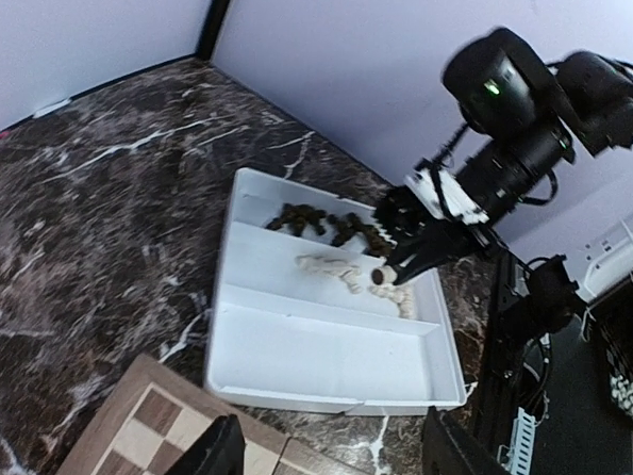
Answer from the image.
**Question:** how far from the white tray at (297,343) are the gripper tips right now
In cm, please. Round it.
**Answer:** about 28 cm

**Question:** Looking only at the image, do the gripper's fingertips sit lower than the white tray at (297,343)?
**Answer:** yes

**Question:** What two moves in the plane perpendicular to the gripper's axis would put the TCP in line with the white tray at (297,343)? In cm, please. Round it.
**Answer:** left by 3 cm, down by 16 cm

